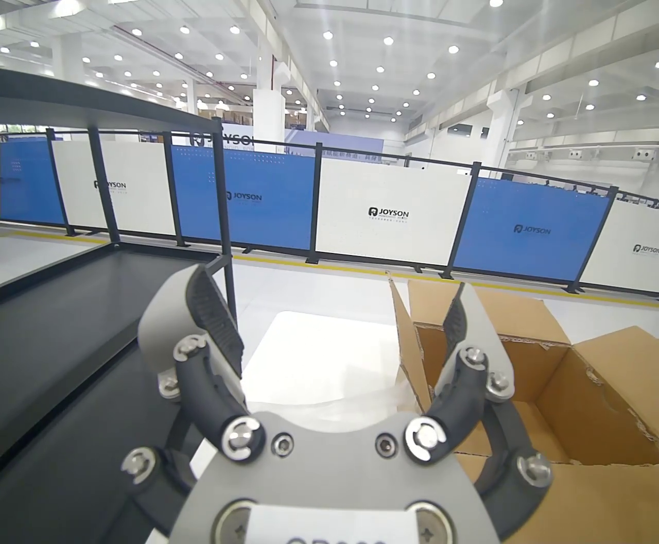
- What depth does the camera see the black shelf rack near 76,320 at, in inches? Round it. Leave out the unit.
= 15
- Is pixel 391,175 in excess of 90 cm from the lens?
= Yes
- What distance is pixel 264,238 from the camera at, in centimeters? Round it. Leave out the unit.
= 269
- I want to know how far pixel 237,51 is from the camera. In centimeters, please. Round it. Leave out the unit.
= 404
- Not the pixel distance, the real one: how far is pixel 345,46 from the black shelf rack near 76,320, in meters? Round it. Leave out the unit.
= 5.64
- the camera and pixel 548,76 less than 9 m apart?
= Yes
